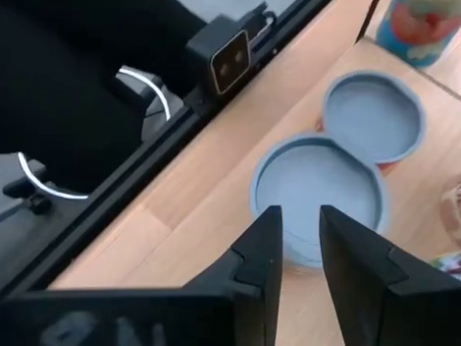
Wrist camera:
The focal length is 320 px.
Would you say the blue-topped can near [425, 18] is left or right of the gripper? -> Confirmed: right.
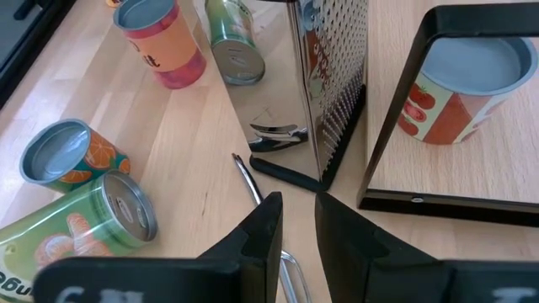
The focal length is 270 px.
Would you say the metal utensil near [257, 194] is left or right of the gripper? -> Confirmed: left.
